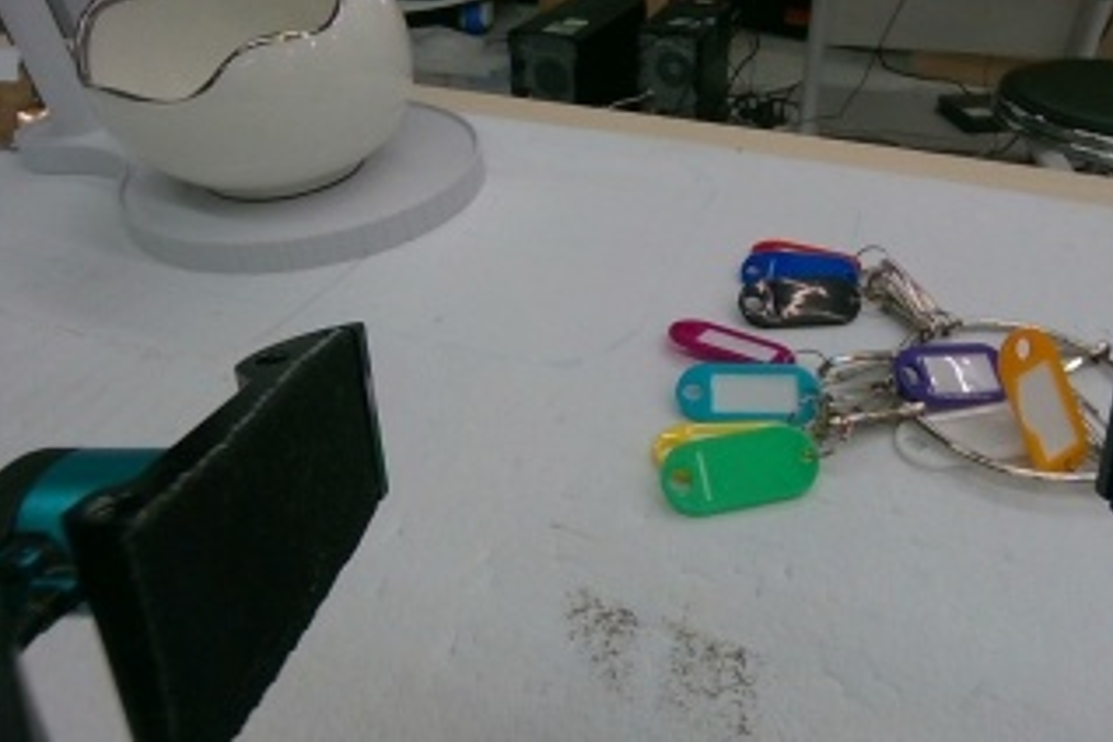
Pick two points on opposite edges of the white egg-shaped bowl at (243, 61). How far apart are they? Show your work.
Real size ≈ 12.6 cm
Edges: (99, 118), (401, 17)
Apparent size = sqrt((401 - 99)^2 + (118 - 17)^2) = 318 px
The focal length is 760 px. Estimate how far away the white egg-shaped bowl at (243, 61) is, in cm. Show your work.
Depth = focal length * real size / apparent size = 760 * 12.6 / 318 = 30.1 cm
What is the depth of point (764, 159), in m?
0.410
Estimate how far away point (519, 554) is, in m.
0.207
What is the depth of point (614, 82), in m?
1.776
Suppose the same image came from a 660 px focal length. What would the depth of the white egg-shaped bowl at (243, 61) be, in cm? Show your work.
Depth = focal length * real size / apparent size = 660 * 12.6 / 318 = 26.2 cm
